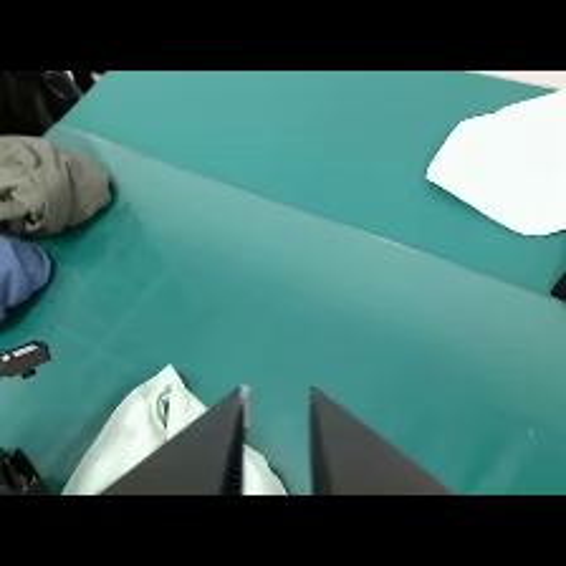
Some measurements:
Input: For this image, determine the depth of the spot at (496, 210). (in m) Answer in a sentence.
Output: It's about 0.653 meters away.
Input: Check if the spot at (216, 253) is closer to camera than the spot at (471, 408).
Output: Nope
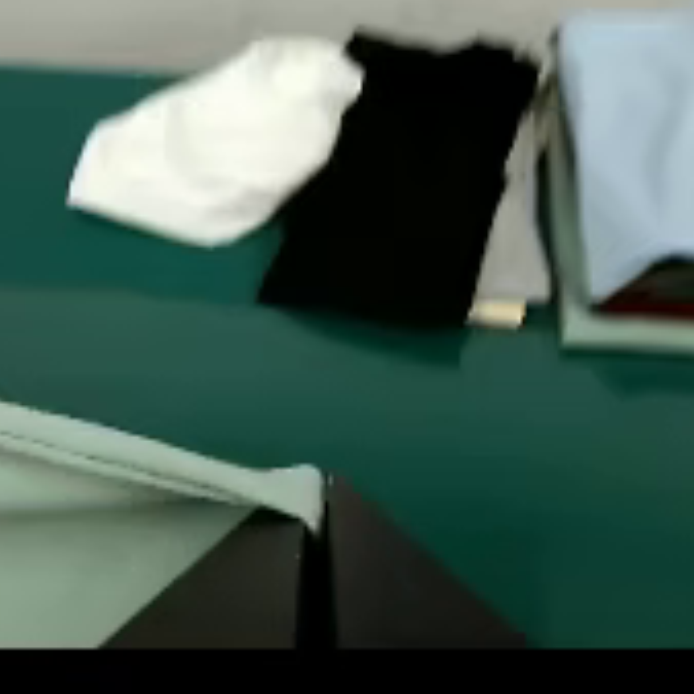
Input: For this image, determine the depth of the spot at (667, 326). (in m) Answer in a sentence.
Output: It's about 0.642 meters away.
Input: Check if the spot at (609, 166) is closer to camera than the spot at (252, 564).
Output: Nope
